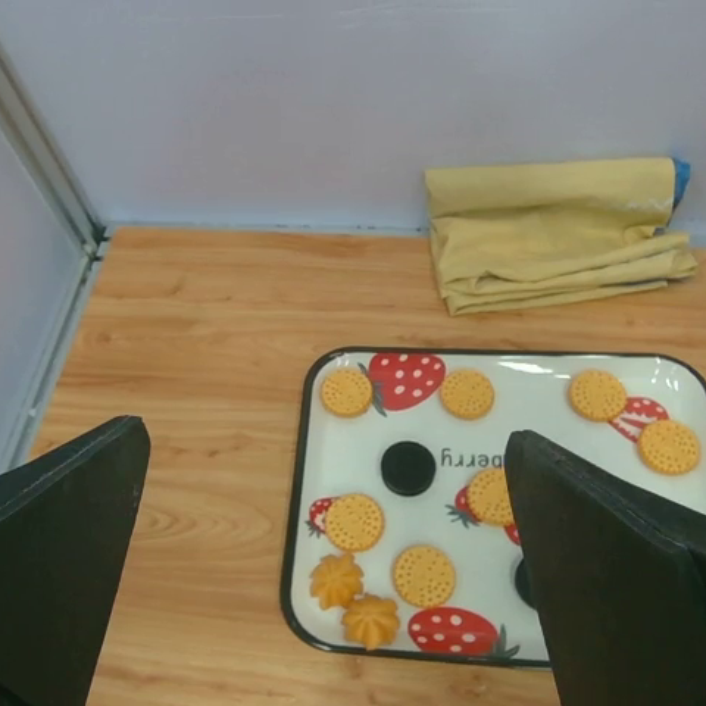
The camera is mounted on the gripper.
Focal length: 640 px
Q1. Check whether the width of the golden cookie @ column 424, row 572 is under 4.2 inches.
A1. yes

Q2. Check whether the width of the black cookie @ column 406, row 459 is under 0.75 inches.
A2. no

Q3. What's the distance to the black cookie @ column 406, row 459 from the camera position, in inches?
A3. 21.5 inches

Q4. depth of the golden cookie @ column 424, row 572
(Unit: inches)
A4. 19.4 inches

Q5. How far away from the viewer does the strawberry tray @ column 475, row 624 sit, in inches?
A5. 18.8 inches

